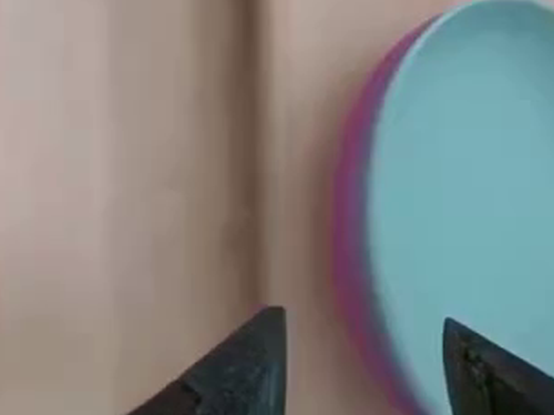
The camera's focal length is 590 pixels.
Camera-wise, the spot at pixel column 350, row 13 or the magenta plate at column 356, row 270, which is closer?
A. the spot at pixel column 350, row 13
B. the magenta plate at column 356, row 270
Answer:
B
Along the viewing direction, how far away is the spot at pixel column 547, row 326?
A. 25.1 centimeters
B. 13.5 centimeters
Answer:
A
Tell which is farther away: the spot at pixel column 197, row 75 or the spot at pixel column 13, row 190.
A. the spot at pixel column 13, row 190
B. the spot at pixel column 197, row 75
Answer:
B
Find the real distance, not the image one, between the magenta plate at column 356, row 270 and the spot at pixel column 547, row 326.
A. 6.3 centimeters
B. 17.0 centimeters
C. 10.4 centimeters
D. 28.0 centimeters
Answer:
C
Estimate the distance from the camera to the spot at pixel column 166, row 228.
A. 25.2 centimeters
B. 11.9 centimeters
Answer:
A
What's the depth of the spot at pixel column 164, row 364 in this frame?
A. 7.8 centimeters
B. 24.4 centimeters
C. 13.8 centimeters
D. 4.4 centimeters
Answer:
B
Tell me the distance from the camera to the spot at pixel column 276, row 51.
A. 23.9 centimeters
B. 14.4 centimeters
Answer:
A
